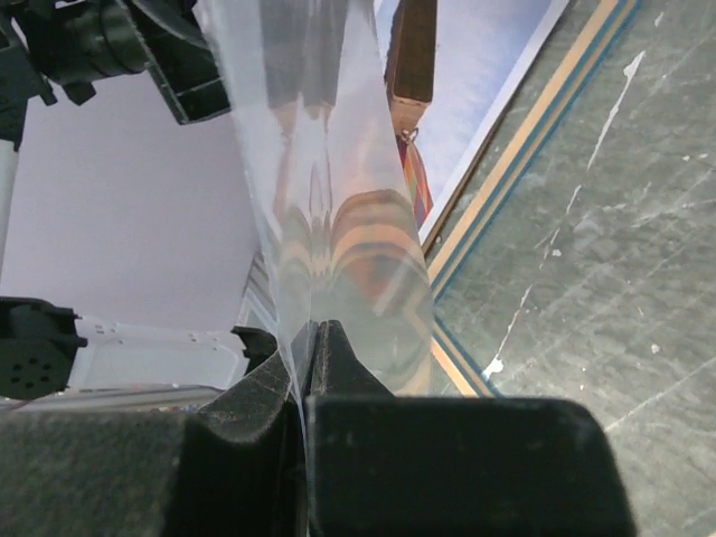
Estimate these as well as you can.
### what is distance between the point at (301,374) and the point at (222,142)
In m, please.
0.741 m

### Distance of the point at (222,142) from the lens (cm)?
77.1 cm

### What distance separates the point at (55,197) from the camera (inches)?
26.7 in

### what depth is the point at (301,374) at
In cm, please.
9.6 cm

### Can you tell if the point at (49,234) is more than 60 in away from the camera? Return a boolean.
false

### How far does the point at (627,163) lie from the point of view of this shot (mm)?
403 mm

